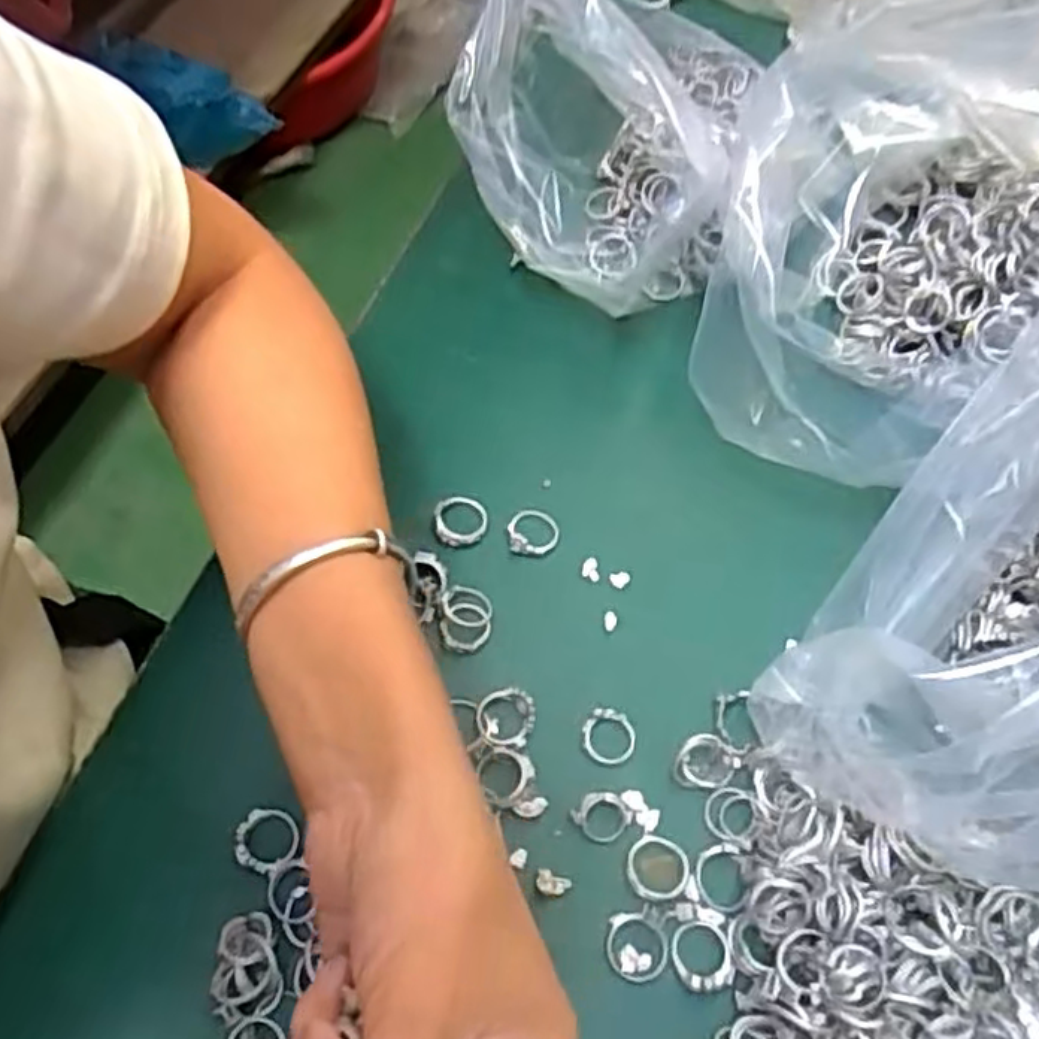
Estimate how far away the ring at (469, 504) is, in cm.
39.9
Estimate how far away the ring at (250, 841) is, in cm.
33.6
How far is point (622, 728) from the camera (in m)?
0.354
